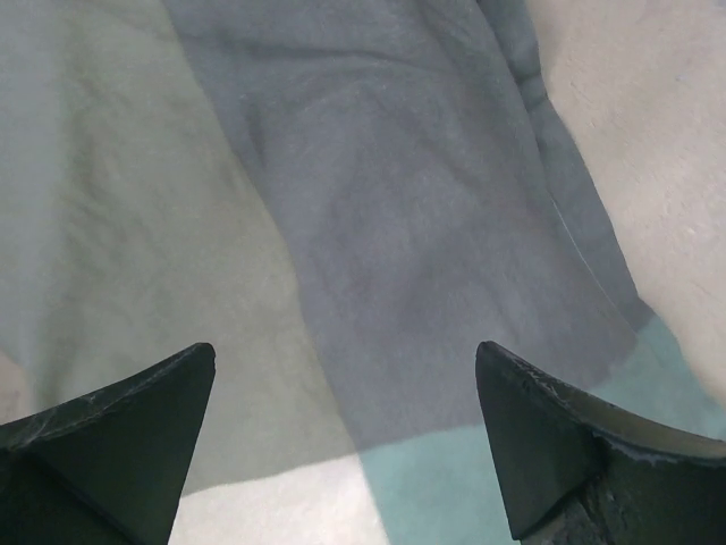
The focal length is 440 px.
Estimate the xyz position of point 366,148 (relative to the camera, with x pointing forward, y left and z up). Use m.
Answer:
(0.191, 0.001, 0.055)

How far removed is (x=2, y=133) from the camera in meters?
0.205

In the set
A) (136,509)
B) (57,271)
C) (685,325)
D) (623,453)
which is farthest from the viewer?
(685,325)

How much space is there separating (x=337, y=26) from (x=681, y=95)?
0.185m

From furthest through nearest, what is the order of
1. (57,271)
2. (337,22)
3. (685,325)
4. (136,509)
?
(685,325)
(57,271)
(337,22)
(136,509)

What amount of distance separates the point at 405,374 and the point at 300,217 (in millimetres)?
88

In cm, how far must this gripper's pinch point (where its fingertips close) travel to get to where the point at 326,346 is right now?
7.2

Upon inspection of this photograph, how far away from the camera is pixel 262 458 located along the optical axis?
0.248 metres

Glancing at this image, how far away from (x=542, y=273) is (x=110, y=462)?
174 mm

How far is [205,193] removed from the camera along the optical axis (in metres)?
0.212

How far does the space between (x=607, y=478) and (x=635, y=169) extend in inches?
8.98

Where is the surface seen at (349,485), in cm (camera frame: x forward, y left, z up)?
(23.7, 1.0, -11.2)

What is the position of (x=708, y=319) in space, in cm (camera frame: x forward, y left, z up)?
(25.7, -20.1, -2.5)

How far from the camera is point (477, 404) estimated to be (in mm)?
206

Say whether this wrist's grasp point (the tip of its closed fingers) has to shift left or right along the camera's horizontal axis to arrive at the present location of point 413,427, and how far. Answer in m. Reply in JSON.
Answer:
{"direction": "right", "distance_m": 0.030}

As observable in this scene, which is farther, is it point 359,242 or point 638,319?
point 638,319

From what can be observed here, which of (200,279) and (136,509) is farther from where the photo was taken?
(200,279)

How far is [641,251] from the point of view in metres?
0.256

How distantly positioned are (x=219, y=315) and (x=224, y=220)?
2.05 inches

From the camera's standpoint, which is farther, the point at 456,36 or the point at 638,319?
the point at 638,319

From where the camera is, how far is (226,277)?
0.225 metres

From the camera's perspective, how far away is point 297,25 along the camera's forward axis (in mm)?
187

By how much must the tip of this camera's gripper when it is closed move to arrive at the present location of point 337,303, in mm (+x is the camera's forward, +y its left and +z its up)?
(62, 7, 12)

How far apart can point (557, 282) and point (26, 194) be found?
0.258 meters

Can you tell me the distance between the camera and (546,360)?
198 millimetres

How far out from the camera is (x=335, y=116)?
19.1 centimetres

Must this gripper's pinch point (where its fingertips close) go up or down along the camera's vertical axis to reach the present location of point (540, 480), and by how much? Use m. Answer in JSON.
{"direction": "down", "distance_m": 0.019}
